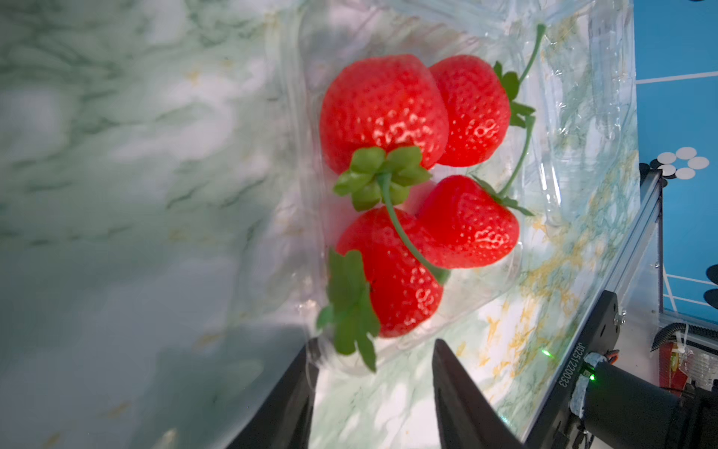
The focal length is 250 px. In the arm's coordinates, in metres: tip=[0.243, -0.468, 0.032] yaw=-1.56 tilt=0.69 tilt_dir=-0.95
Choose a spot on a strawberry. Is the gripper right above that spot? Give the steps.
Strawberry: at (382, 106)
Spot straight below the gripper: (350, 335)
Gap right in the picture: about -0.004 m
Gap up in the picture: about 0.081 m
Picture right, in the arm's axes = (cos(yaw), sin(yaw)) = (cos(-1.56), sin(-1.56)) = (0.011, -1.000)
Picture up, in the arm's axes = (-sin(yaw), cos(yaw)) = (1.000, 0.011)
Move = gap right * picture right + gap up * picture up = -0.004 * (0.011, -1.000) + 0.081 * (1.000, 0.011) = (0.081, 0.005) m
Target = tip + move = (0.243, -0.468) + (0.081, 0.005) = (0.324, -0.463) m
Length of the move = sqrt(0.081^2 + 0.005^2) = 0.081 m
Lined up (within 0.02 m)? 0.081 >= 0.02, so no
